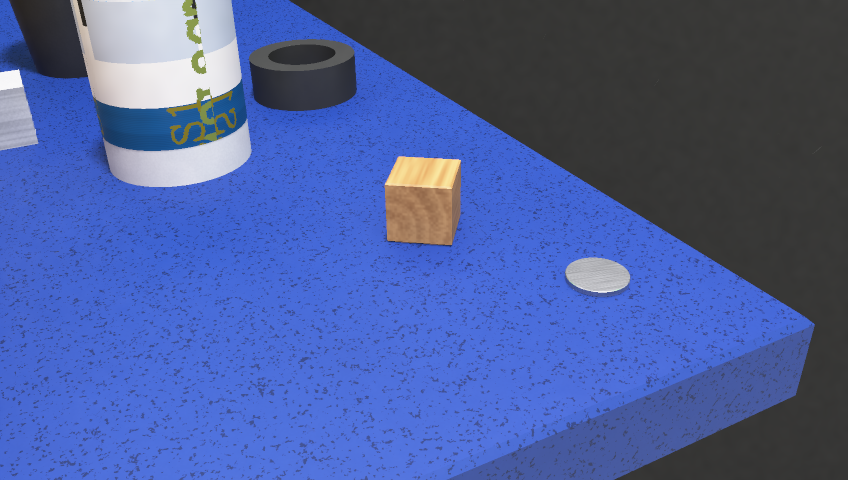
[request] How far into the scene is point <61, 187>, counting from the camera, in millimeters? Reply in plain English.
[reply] About 311 mm from the camera.
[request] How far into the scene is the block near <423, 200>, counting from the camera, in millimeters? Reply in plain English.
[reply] About 260 mm from the camera.
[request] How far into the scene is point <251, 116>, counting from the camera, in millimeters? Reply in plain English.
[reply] About 371 mm from the camera.
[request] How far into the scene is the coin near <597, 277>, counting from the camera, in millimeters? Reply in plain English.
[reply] About 246 mm from the camera.
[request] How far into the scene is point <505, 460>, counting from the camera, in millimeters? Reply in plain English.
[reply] About 189 mm from the camera.
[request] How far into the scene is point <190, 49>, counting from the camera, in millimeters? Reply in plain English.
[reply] About 289 mm from the camera.
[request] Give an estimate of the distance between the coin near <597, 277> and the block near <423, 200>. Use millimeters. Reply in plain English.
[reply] roughly 60 mm
